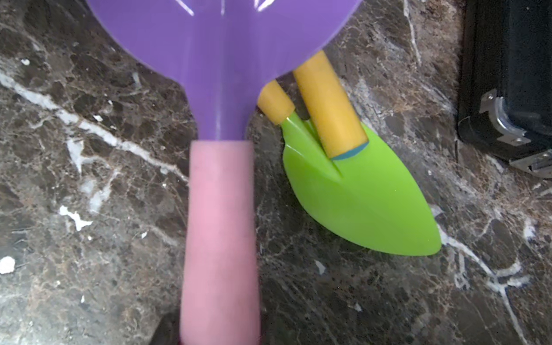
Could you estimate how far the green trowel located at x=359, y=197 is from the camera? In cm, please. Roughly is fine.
Approx. 20 cm
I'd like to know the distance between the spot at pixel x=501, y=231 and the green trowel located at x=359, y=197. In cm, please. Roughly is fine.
Approx. 11 cm
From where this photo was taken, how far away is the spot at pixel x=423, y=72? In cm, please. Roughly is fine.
Approx. 25 cm
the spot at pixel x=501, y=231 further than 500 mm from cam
No
